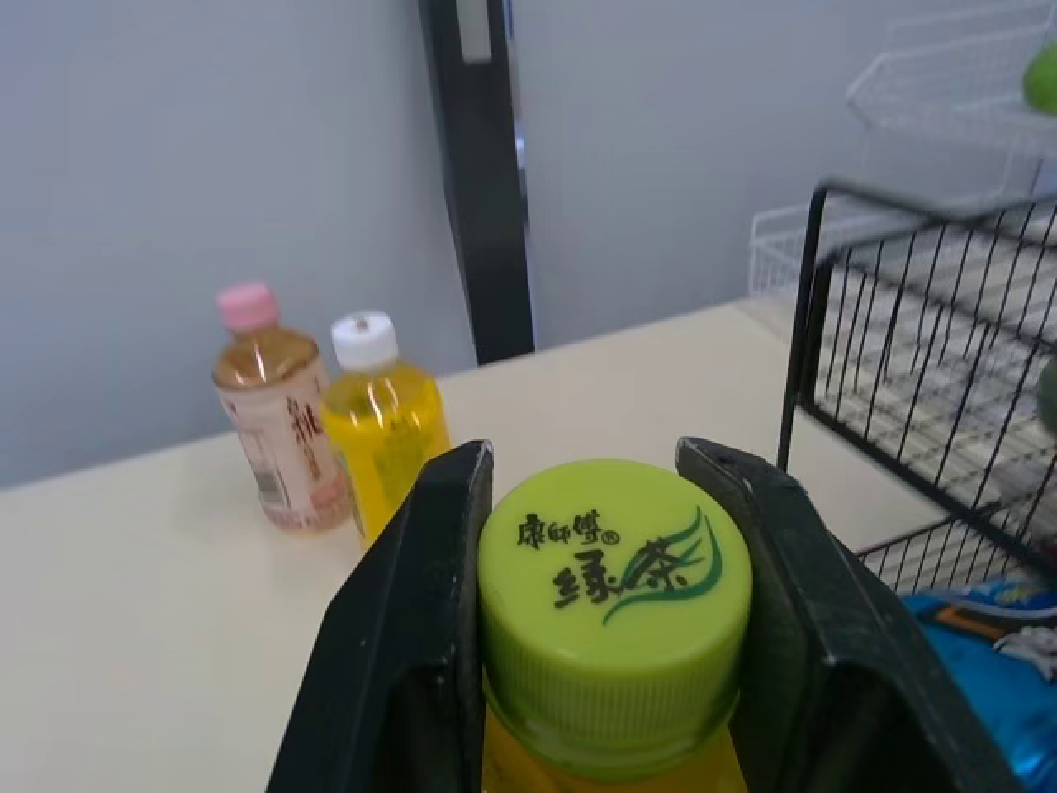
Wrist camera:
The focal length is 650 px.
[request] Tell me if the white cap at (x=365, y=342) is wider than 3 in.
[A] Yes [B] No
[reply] B
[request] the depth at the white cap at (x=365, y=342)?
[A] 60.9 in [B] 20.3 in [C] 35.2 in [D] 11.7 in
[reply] D
